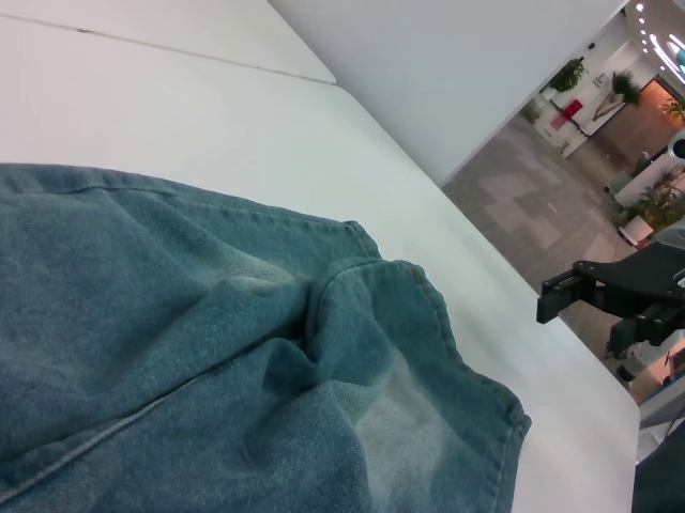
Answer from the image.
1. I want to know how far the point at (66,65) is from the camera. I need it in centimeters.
Roughly 46.0 centimeters from the viewpoint.
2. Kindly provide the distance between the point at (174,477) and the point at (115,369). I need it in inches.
About 2.2 inches, straight-line.
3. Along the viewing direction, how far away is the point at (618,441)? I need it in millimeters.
That's 658 millimeters.
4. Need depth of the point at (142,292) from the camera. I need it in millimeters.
346 millimeters.
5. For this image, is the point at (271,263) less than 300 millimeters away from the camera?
no
